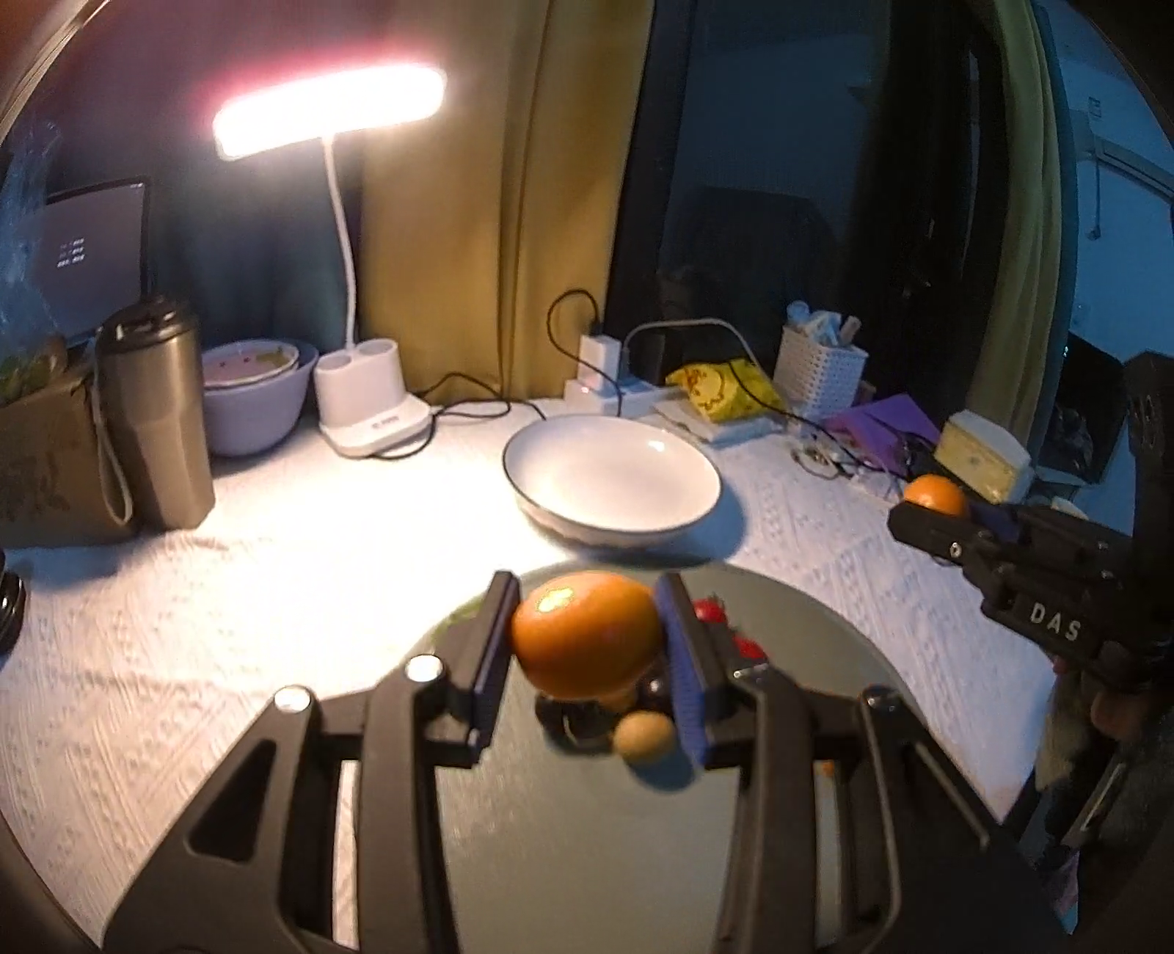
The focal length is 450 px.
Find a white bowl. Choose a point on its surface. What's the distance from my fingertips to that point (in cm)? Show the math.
Where the fingertips would meet: at (582, 590), depth ≈ 13.1 cm
White bowl: at (601, 481), depth ≈ 37.8 cm
Ahead = object depth - fingertip depth = 37.8 - 13.1 = 24.7 cm
Right of the fingertips ≈ 1.5 cm
Down from the fingertips ≈ -2.8 cm
Total distance = √(ahead² + right² + down²) = √(24.7² + 1.5² + (-2.8)²) = 24.9 cm
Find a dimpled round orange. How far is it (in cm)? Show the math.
Position in the image: (588, 634)
Edge pixels: (516, 657), (657, 615)
Size in the image = √((657 - 516)² + (657 - 615)²) = 147 px
Real size ≈ 3.3 cm
Distance from the camera = focal length · real size / size in the image = 450 · 3.3 / 147 = 10.1 cm
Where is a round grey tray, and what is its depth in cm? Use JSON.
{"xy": [569, 853], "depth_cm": 13.6}
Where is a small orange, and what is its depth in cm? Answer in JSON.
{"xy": [931, 492], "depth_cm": 15.5}
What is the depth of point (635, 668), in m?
0.095
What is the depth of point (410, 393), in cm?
46.5
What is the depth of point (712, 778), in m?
0.170
